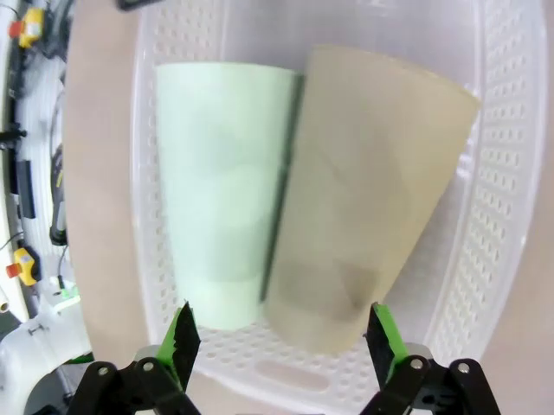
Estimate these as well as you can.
The camera is separated from the tan cup at (373,200) by 0.125 m.
The picture puts the spot at (488,90) at a depth of 0.152 m.
Comparing how far the spot at (376,316) and the spot at (430,281) are from the camera, the nearer is the spot at (376,316).
The depth of the spot at (333,13) is 0.179 m.
